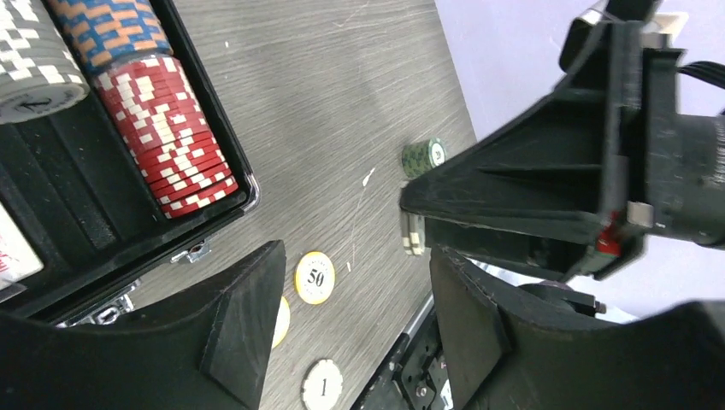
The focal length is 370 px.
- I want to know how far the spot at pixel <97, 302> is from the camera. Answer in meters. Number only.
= 0.150
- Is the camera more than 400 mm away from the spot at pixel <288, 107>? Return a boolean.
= False
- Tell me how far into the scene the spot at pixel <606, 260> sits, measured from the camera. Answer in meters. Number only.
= 0.156
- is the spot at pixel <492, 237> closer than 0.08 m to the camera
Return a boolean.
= False
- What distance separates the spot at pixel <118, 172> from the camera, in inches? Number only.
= 7.1
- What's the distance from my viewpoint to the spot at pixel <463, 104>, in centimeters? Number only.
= 55.4
